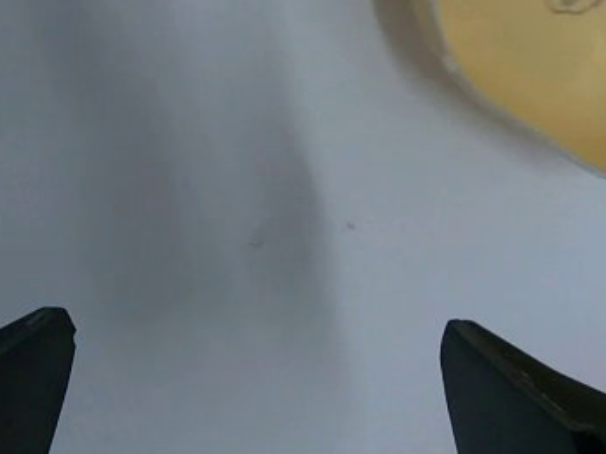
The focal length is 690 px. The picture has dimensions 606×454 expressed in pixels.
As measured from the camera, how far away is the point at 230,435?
0.789 feet

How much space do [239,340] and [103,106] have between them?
89 millimetres

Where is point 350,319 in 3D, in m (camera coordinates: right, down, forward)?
(0.017, 0.033, 0.245)

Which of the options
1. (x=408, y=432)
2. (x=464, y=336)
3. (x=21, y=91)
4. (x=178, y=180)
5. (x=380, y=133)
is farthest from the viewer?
(x=408, y=432)

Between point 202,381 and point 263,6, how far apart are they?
0.122m

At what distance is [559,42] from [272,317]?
0.440 ft

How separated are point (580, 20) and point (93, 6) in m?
0.161

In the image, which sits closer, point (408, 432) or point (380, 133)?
point (380, 133)

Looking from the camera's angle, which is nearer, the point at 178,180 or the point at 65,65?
the point at 65,65

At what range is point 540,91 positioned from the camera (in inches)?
9.32

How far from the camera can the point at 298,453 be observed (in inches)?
10.08

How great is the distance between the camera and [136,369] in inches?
8.56

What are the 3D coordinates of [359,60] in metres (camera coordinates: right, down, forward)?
(0.017, -0.052, 0.215)

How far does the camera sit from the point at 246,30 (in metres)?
0.198

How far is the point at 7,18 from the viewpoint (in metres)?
0.172

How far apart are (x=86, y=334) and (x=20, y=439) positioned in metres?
0.088

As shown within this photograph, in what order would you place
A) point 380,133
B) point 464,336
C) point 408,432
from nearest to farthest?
point 464,336
point 380,133
point 408,432

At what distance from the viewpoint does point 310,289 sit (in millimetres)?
234

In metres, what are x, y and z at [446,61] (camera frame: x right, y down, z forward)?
(0.040, -0.046, 0.192)

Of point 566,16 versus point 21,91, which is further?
point 566,16

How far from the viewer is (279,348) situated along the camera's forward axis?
237mm

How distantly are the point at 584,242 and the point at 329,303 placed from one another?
0.374ft

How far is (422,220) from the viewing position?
0.244 m
